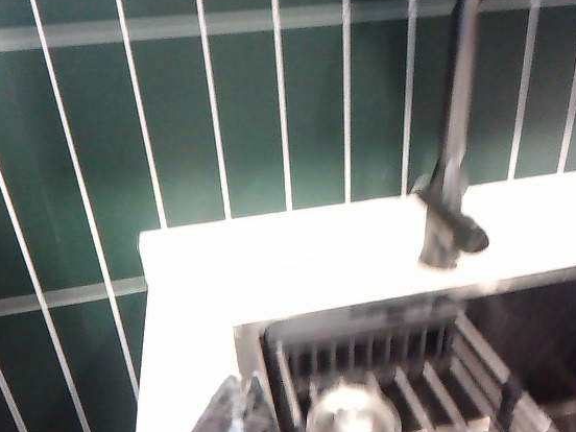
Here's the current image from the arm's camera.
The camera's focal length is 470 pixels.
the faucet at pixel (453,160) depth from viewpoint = 515 millimeters
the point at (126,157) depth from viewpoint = 528 millimeters
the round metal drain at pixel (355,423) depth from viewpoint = 442 millimeters
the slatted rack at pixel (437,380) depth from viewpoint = 508 millimeters
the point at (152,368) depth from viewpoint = 444 millimeters
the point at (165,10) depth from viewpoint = 473 millimeters
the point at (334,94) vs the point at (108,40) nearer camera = the point at (108,40)
